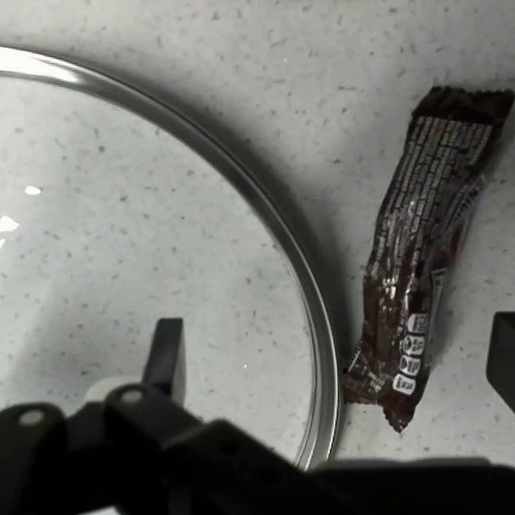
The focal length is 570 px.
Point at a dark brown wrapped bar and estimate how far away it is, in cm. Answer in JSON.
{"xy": [424, 249], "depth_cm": 19.3}
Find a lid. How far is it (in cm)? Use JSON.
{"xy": [0, 156], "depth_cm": 21.6}
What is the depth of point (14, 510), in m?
0.083
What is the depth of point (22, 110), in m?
0.210
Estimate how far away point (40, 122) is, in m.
0.211
